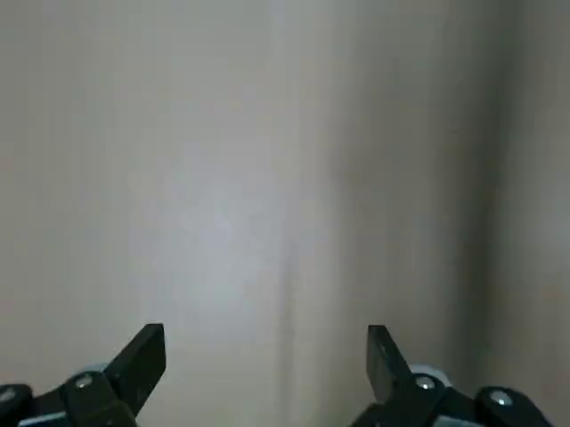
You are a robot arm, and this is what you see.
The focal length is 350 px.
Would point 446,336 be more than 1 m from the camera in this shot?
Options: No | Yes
No
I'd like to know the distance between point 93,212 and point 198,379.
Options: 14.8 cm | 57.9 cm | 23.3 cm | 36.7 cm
36.7 cm
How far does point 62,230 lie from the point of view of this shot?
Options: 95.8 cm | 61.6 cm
61.6 cm
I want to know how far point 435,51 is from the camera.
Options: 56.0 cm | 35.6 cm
56.0 cm
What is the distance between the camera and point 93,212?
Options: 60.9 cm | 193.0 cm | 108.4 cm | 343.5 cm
60.9 cm
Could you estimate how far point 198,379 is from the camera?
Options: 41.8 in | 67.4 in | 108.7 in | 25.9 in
25.9 in
